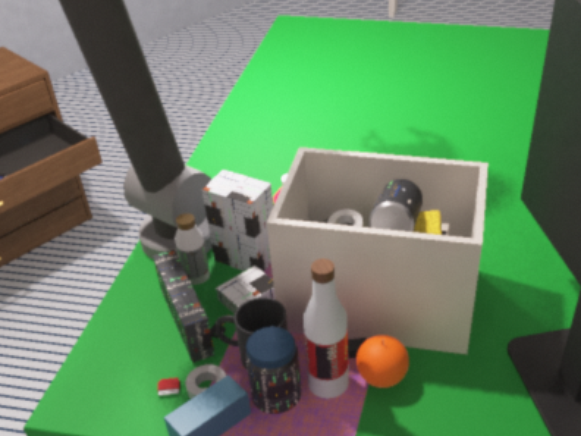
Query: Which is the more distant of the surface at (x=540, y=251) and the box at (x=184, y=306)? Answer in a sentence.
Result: The surface at (x=540, y=251) is further away.
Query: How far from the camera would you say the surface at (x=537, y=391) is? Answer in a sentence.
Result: It's roughly 101.5 centimeters from the lens.
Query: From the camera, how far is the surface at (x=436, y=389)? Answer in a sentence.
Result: The surface at (x=436, y=389) sits about 104.3 centimeters away.
